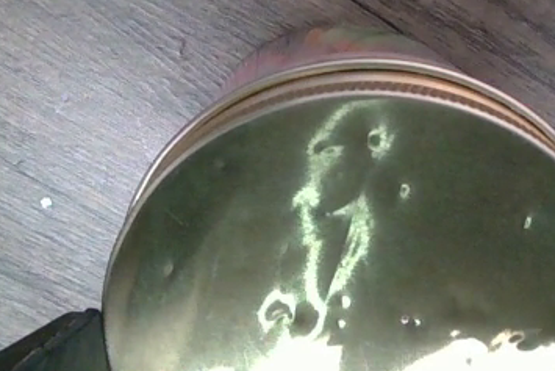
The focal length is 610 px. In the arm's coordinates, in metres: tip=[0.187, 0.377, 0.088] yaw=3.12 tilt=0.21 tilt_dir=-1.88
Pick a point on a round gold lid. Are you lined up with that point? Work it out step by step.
Round gold lid: at (369, 299)
Where the gripper would land: (368, 348)
Offset right in the picture ≈ 0.000 m
Offset up in the picture ≈ 0.011 m
Picture right, in the arm's axes = (cos(yaw), sin(yaw)) = (cos(3.12), sin(3.12)) = (-1.000, 0.022)
Picture up, in the arm's axes = (-sin(yaw), cos(yaw)) = (-0.022, -1.000)
Move = offset right × picture right + offset up × picture up = 0.000 × (-1.000, 0.022) + 0.011 × (-0.022, -1.000) = (0.000, -0.011) m
New position = tip + move = (0.187, 0.377) + (0.000, -0.011) = (0.187, 0.366) m
Distance to move = √(0.000² + (-0.011)²) = 0.011 m
Lined up (within 0.02 m)? 0.011 < 0.02, so yes
